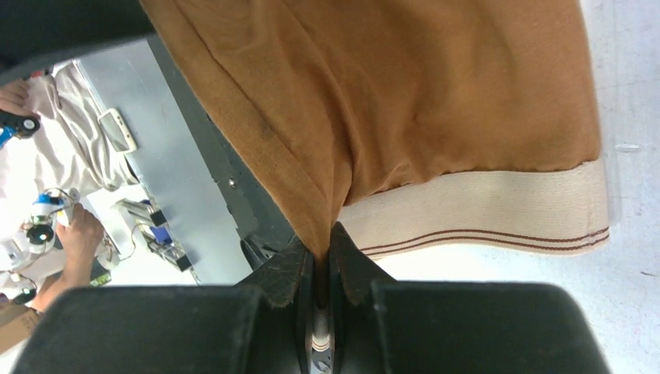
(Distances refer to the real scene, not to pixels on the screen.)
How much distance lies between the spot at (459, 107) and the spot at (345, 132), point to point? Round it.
0.05 metres
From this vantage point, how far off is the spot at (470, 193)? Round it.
0.17 metres
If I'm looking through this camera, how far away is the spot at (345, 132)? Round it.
0.15 metres
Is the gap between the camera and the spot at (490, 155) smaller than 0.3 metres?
yep
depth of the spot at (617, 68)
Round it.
0.11 metres
